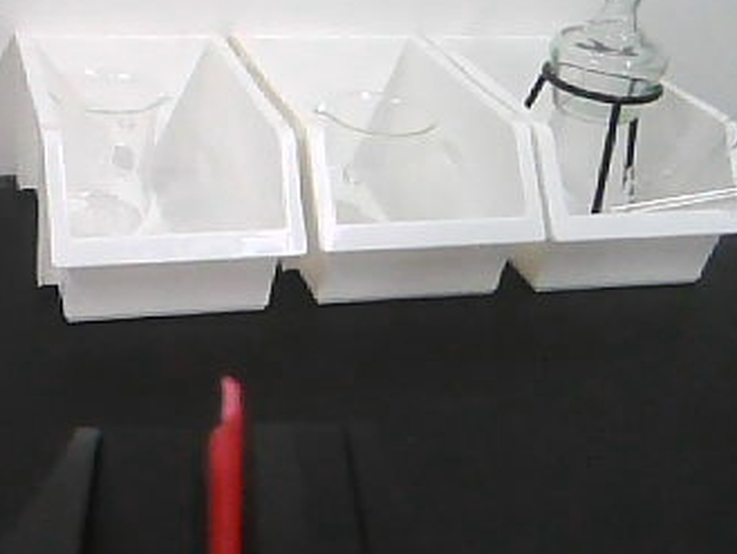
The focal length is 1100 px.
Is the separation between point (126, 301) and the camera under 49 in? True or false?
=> true
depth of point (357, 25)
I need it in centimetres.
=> 85.6 cm
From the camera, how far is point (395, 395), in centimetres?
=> 64.2 cm
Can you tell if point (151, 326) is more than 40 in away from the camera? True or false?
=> false
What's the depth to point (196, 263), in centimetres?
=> 63.9 cm
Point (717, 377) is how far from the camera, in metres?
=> 0.719 m
